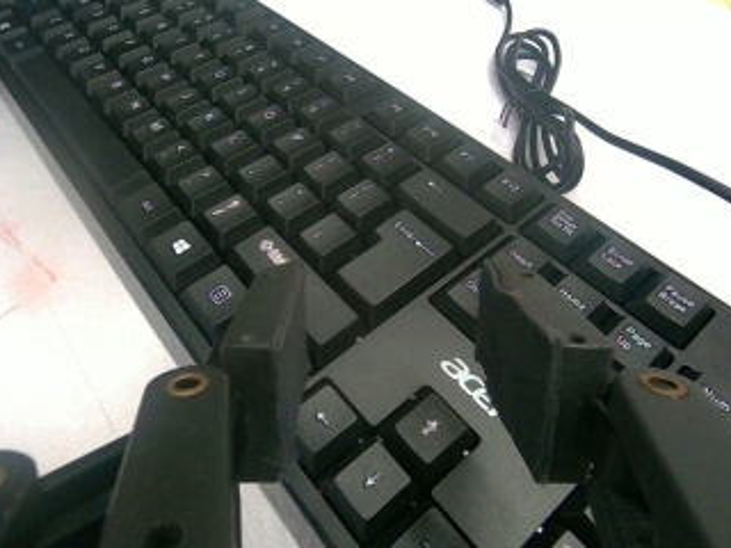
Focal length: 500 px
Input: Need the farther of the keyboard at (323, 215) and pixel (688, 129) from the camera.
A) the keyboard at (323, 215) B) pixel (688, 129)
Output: B)
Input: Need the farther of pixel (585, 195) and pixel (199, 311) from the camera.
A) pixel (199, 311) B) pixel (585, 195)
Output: B)
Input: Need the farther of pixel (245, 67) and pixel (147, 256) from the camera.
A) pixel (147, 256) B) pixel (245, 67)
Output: B)
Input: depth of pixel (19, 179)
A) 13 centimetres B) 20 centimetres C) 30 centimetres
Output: B)
